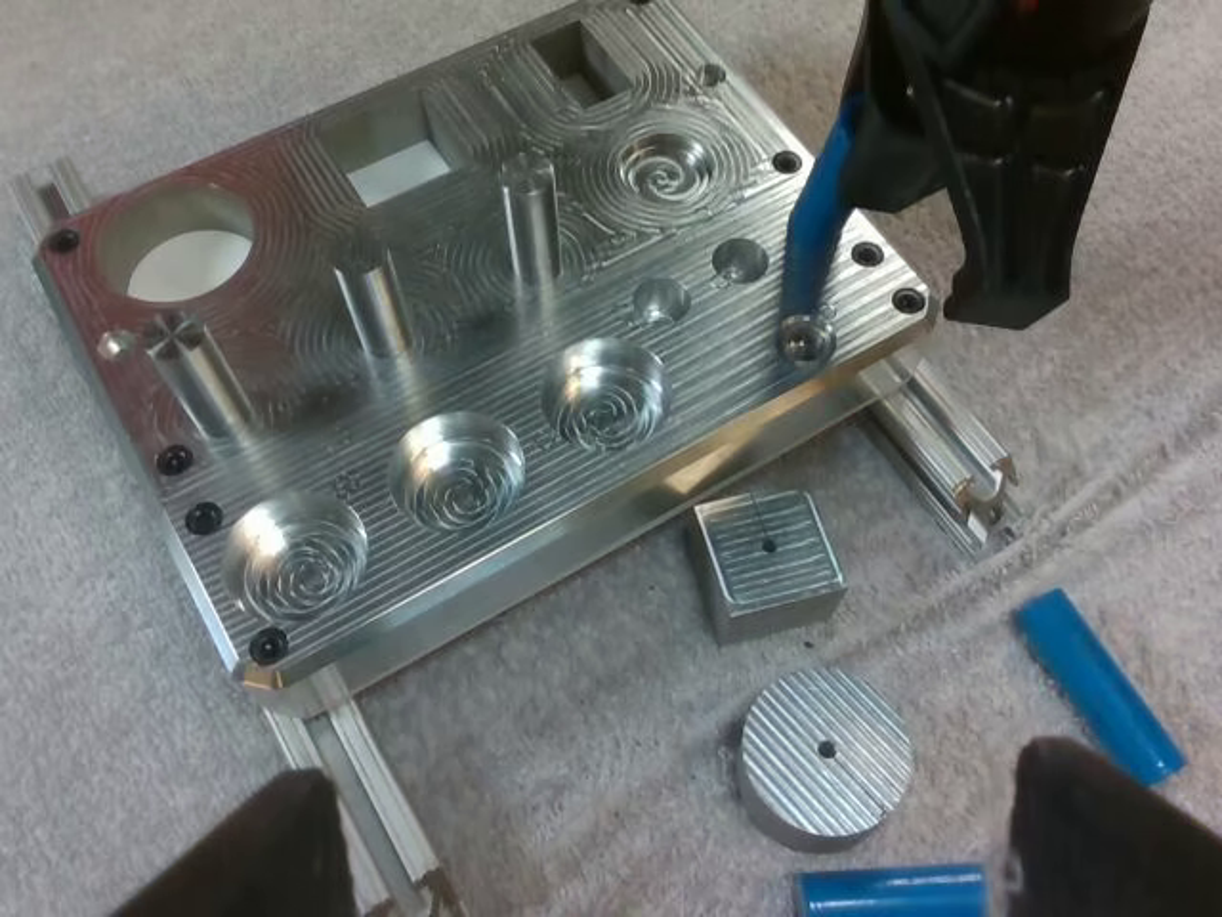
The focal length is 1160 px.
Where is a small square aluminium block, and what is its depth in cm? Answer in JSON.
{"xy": [770, 574], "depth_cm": 36.4}
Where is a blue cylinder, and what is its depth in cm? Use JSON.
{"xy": [1062, 640], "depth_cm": 37.2}
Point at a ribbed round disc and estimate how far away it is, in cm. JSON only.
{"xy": [825, 759], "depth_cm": 33.8}
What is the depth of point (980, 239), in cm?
25.1
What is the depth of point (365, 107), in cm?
41.3
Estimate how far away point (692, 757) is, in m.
0.366
